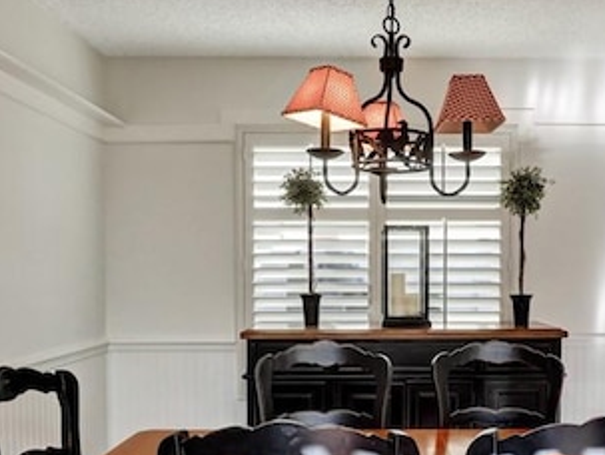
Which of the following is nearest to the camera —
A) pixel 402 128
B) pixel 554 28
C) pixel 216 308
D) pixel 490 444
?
pixel 490 444

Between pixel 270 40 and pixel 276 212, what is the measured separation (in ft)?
3.19

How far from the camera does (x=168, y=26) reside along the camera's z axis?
3795mm

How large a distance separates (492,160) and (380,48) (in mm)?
924

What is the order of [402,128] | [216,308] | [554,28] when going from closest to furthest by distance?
[402,128]
[554,28]
[216,308]

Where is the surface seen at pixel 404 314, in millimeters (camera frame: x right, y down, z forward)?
(538, 456, 3546)

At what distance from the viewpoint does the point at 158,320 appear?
4.28 m

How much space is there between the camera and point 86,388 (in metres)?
3.94

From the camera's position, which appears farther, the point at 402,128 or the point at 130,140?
the point at 130,140

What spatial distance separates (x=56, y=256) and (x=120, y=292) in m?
0.71

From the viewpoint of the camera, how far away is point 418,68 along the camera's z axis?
13.5ft

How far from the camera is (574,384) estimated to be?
3.96 m

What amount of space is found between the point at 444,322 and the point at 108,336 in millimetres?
2026

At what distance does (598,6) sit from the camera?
128 inches

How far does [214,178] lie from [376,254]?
1080 millimetres

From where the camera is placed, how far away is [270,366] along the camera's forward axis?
2.40 m

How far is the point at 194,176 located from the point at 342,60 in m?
1.12

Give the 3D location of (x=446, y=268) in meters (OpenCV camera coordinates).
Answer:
(0.86, 0.24, 4.01)

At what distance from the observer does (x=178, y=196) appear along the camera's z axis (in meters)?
4.31

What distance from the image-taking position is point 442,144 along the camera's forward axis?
13.4ft

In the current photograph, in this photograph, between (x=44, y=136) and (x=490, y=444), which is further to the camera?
(x=44, y=136)

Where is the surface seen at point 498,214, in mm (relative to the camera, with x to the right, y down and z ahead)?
(1177, -76, 4044)

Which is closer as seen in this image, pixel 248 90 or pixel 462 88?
pixel 462 88
